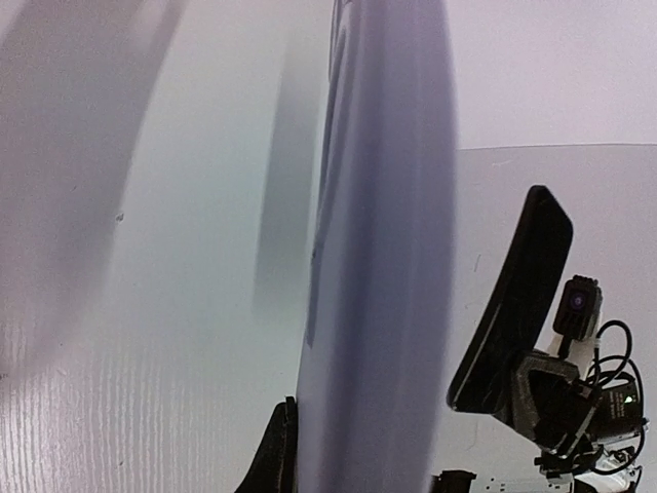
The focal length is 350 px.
What's the 3D distance point (201,95) to point (582,173)? around 905 mm
Which is at a greater distance from the camera, point (186,198) or point (618,171)? point (618,171)
Tell me which of point (296,315) and point (201,95) sits nearer to the lens. point (201,95)
